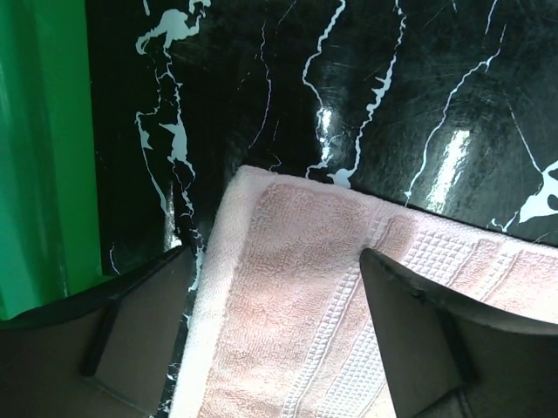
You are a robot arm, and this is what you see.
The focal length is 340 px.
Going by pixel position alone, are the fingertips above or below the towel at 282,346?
above
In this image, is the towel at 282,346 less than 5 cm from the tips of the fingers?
nope
